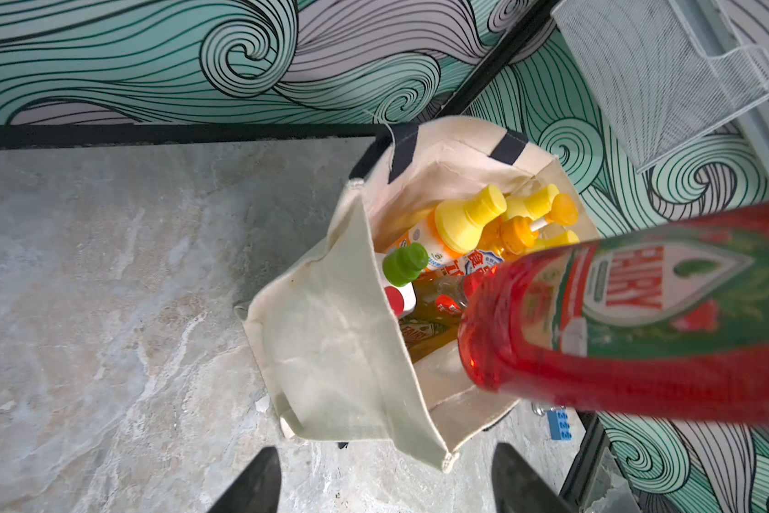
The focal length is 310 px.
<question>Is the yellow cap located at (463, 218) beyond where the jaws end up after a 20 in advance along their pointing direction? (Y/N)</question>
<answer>N</answer>
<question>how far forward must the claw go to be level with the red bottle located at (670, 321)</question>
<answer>approx. 1.2 in</answer>
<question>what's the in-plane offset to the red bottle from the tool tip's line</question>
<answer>right by 4.1 in, up by 1.0 in</answer>
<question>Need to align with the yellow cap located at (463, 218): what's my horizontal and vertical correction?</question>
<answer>right by 3.0 in, up by 0.1 in</answer>
